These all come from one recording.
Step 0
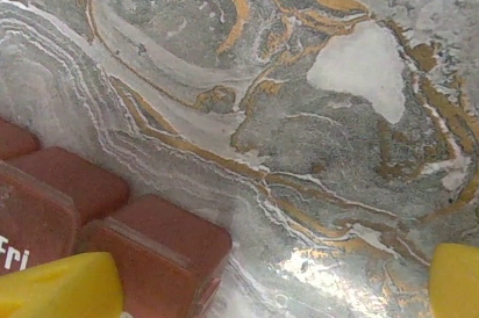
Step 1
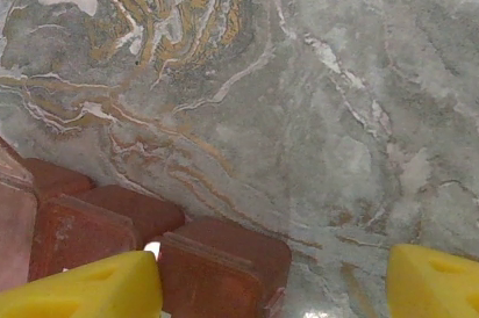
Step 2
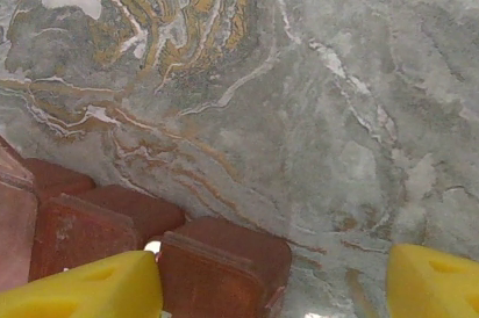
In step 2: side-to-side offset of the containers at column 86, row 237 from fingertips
42 millimetres left
